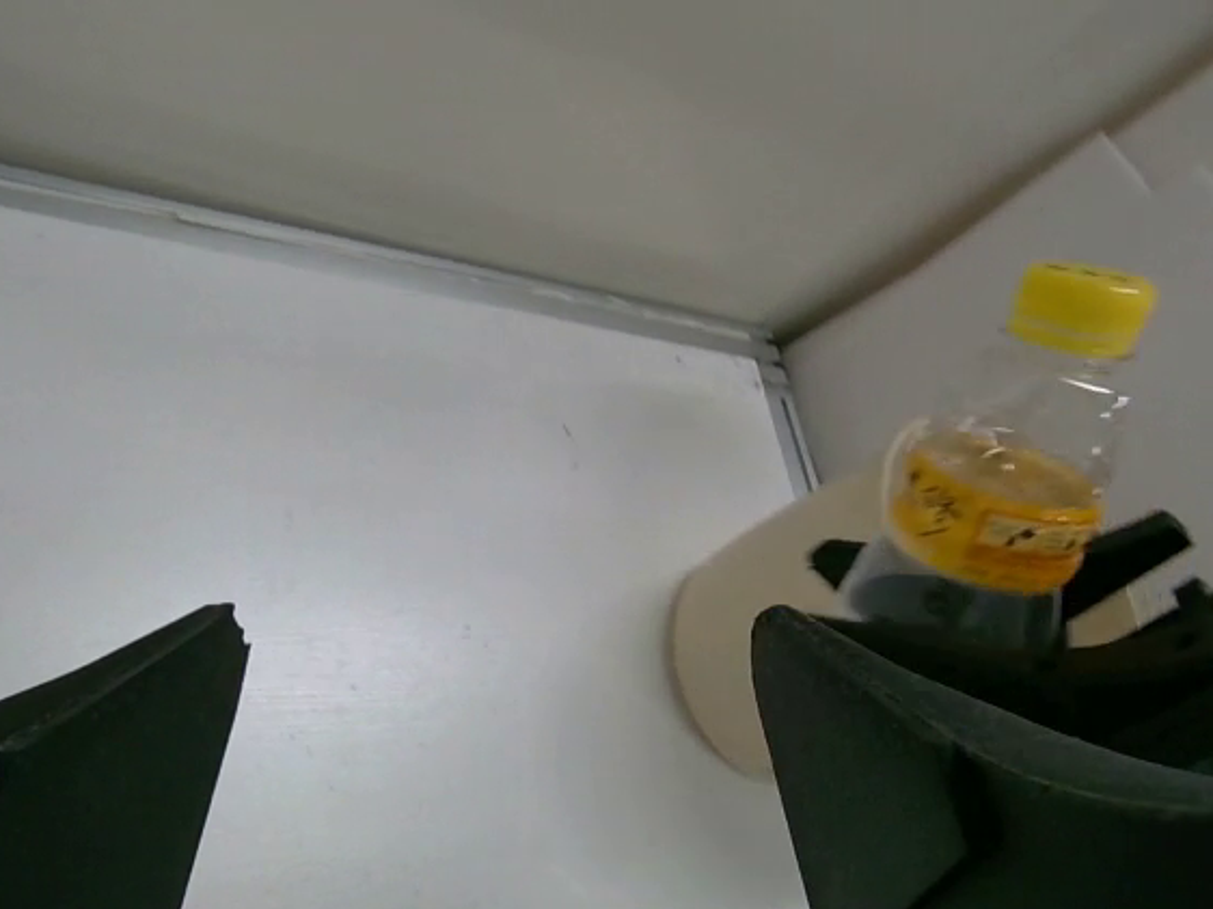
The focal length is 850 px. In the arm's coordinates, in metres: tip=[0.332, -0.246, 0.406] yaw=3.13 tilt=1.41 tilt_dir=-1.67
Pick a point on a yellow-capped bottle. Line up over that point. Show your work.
Yellow-capped bottle: pixel (993, 480)
Going straight down, the gripper lands at: (161, 864)
Error right in the picture ≈ 0.151 m
Error up in the picture ≈ 0.069 m
Picture right, in the arm's axes = (cos(yaw), sin(yaw)) = (cos(3.13), sin(3.13)) = (-1.000, 0.012)
Picture up, in the arm's axes = (-sin(yaw), cos(yaw)) = (-0.012, -1.000)
Move = error right × picture right + error up × picture up = 0.151 × (-1.000, 0.012) + 0.069 × (-0.012, -1.000) = (-0.152, -0.067) m
Target = tip + move = (0.332, -0.246) + (-0.152, -0.067) = (0.180, -0.313) m
Distance to move = √((-0.152)² + (-0.067)²) = 0.166 m
Lined up to begin with (within 0.02 m)? 0.166 ≥ 0.02, so no
